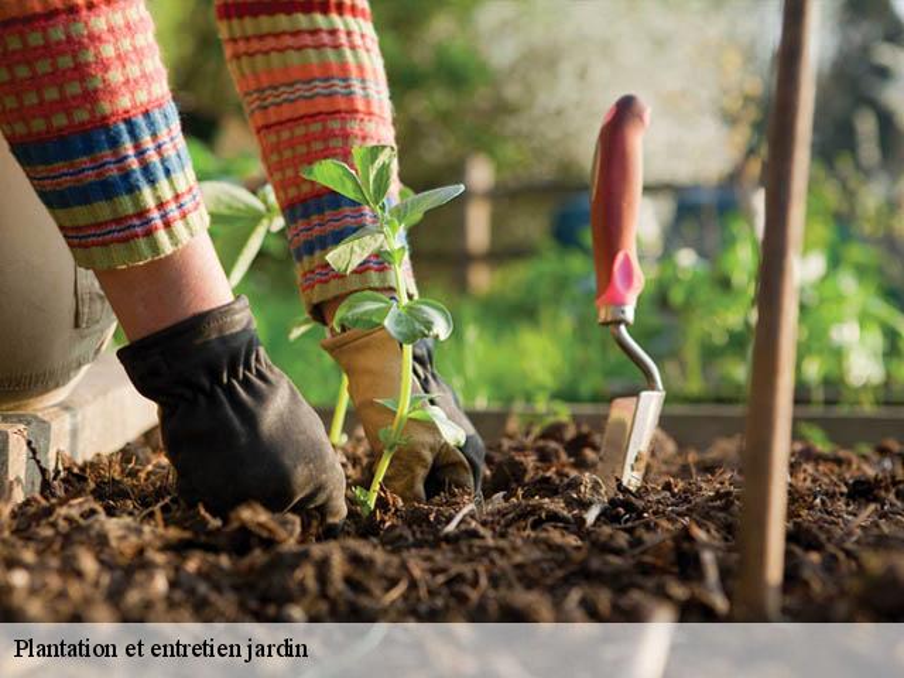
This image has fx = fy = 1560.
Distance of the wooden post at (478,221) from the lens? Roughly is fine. 180 in
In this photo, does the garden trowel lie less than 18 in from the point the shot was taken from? no
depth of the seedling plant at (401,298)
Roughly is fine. 37 in
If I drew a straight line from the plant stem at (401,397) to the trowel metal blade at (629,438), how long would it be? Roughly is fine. 8 in
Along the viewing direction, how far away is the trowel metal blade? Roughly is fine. 41 in
